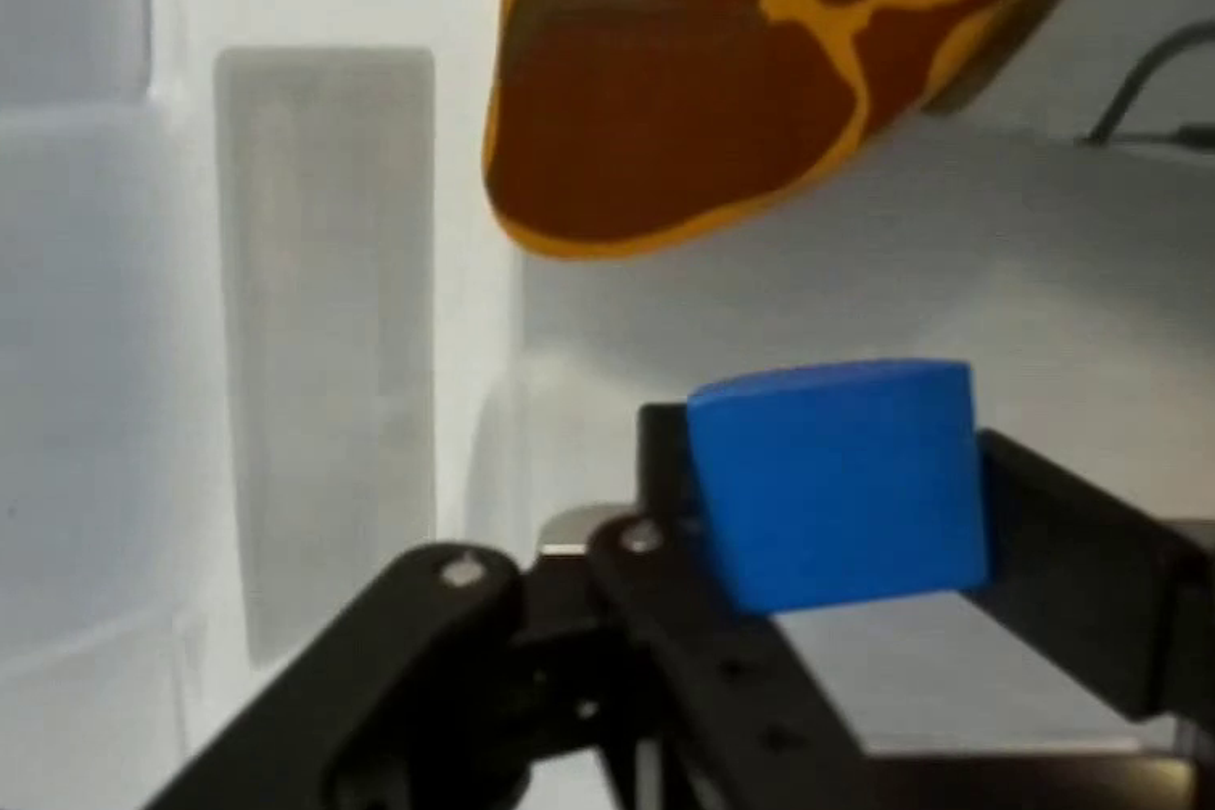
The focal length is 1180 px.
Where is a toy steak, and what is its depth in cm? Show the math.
Location: (705, 44)
Endpoints: (499, 37), (1013, 5)
Apparent size = √((1013 - 499)² + (37 - 5)²) = 515 px
Actual size ≈ 7.3 cm
Depth = focal length × actual size / apparent size = 1180 × 7.3 / 515 = 16.7 cm
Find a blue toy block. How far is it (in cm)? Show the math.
Location: (845, 501)
Endpoints: (699, 501), (980, 466)
Apparent size = √((980 - 699)² + (501 - 466)²) = 283 px
Actual size ≈ 3.4 cm
Depth = focal length × actual size / apparent size = 1180 × 3.4 / 283 = 14.2 cm
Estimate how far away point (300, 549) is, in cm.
26.3
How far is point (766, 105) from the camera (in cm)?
16.7
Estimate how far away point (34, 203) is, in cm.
26.1
